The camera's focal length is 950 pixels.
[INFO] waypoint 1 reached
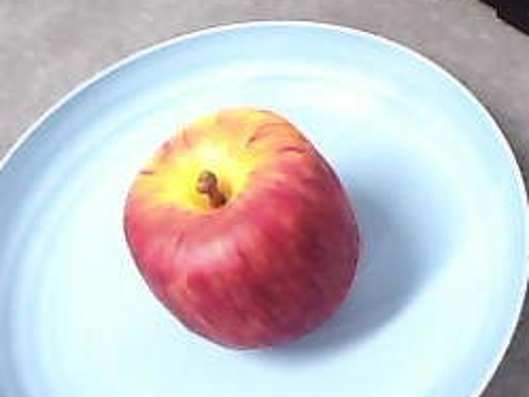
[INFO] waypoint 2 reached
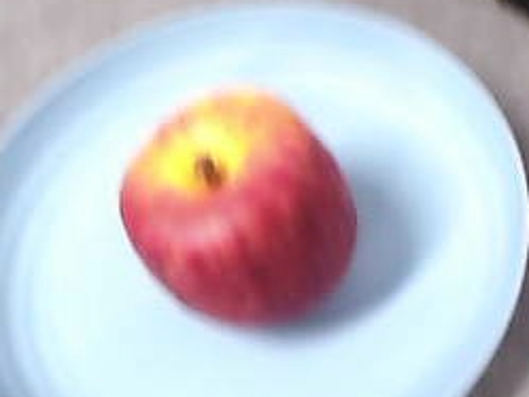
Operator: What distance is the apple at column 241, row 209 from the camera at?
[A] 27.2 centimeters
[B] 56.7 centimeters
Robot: [A]
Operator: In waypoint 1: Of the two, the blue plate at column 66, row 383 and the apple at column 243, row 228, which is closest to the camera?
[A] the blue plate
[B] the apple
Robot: [B]
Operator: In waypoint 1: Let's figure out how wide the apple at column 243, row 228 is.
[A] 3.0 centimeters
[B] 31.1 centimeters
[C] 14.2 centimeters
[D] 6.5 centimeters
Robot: [D]
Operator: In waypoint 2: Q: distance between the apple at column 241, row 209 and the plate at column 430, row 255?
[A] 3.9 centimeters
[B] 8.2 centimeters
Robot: [B]
